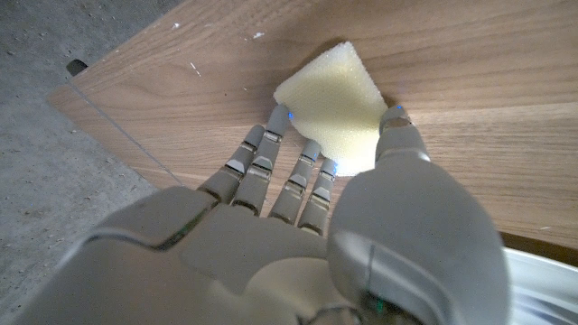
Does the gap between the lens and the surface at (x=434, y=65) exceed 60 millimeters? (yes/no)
Yes.
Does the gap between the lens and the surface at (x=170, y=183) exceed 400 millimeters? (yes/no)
Yes.
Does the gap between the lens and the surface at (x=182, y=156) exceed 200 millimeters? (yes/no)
Yes.
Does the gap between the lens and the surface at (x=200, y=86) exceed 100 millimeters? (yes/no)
Yes.
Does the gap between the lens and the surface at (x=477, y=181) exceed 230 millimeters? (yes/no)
No.
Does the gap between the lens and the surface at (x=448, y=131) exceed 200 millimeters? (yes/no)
No.
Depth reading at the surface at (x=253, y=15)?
135 millimeters.
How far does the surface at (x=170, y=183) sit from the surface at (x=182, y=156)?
228 millimeters.
